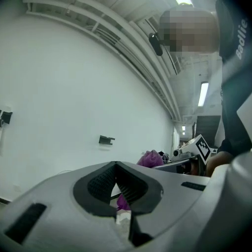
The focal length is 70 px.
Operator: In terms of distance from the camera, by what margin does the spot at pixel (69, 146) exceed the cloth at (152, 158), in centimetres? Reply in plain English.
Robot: That's about 43.8 centimeters.
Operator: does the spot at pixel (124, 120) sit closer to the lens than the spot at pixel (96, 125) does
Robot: nope
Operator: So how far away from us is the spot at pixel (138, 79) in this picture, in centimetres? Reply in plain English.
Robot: Looks like 151.0 centimeters.
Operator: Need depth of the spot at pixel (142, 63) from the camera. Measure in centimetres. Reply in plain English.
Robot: Roughly 121.8 centimeters from the viewpoint.
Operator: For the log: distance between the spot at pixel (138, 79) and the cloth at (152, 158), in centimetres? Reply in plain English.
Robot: Best guess: 176.7 centimeters.
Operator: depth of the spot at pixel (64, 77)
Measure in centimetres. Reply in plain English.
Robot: Estimated at 53.0 centimeters.
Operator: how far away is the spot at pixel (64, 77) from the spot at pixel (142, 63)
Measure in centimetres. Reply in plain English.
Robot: The distance is about 140.0 centimeters.
